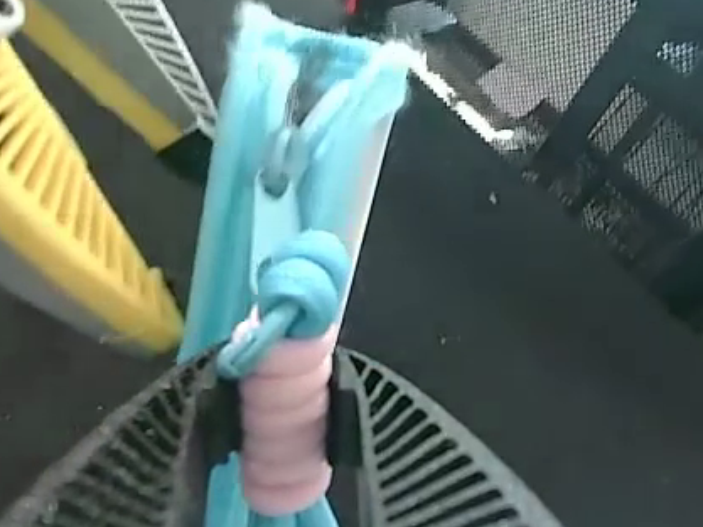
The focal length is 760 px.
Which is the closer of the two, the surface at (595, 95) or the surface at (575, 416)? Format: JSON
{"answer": "surface at (575, 416)"}
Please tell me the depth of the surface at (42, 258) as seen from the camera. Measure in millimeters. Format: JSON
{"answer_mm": 120}
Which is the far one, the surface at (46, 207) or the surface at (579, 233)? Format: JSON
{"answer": "surface at (579, 233)"}
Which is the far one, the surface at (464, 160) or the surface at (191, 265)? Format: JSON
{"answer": "surface at (464, 160)"}
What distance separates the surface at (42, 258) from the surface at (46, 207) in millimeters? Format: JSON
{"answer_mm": 8}
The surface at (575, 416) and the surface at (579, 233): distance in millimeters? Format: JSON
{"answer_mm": 176}
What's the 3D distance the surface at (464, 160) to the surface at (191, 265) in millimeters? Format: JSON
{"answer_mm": 256}
